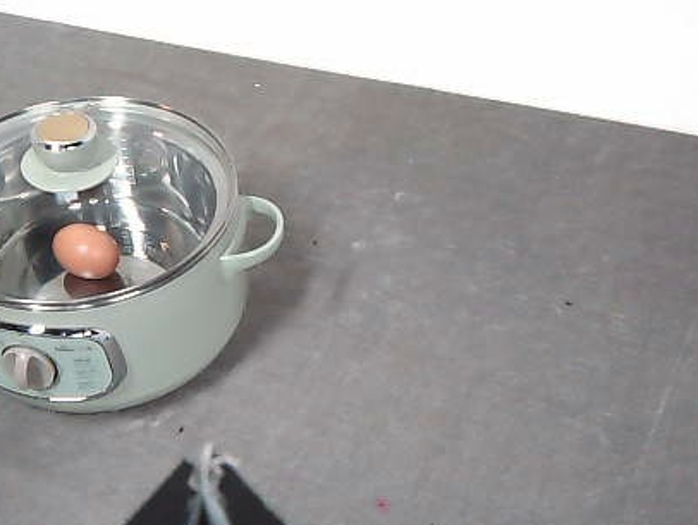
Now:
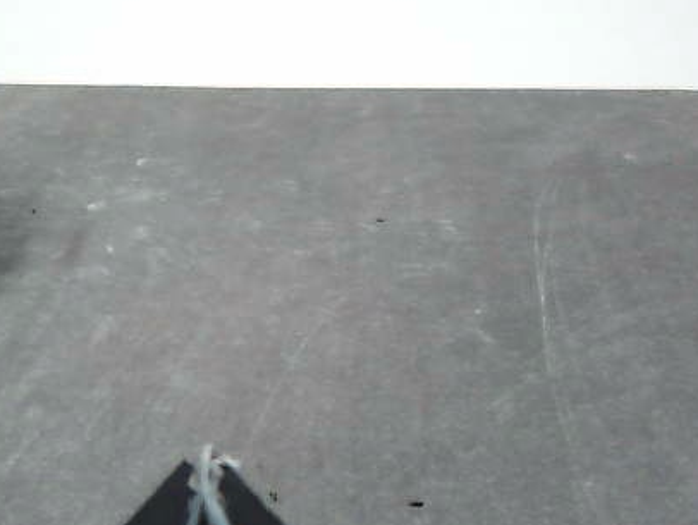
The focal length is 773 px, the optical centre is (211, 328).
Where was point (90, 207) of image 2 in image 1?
[354, 246]
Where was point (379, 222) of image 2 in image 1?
[566, 306]
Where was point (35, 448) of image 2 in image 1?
[307, 458]
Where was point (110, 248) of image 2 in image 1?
[365, 295]
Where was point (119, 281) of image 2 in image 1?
[367, 330]
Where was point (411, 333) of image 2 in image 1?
[553, 423]
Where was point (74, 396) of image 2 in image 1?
[331, 426]
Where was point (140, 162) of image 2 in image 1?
[397, 196]
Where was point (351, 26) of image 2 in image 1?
[611, 67]
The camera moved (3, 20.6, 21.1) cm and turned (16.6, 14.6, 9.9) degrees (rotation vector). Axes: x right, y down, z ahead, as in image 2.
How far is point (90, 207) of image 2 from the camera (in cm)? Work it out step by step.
Match in image 1: (354, 246)
Lens distortion: small
With the camera's turn undone = (354, 246) rotated by (-16.6, -14.6, -9.9) degrees = (159, 465)
Disparity in y = 465 − 207 = 258 px
Pixels from centre = 465 − 328 = 137 px
Depth = (focal length × move down − pixels from centre × move ahead) / disparity = (773 × 20.6 − 137 × 21.1) / 258 = (15923.8 − 2890.7) / 258 = 13033.1 / 258 = 50.5 cm
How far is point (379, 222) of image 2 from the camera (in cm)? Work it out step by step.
Match in image 1: (566, 306)
Lens distortion: small
With the camera's turn undone = (566, 306) rotated by (-16.6, -14.6, -9.9) degrees = (364, 485)
Disparity in y = 485 − 222 = 263 px
Pixels from centre = 485 − 328 = 157 px
Depth = (focal length × move down − pixels from centre × move ahead) / disparity = (773 × 20.6 − 157 × 21.1) / 263 = (15923.8 − 3312.7) / 263 = 12611.1 / 263 = 48.0 cm
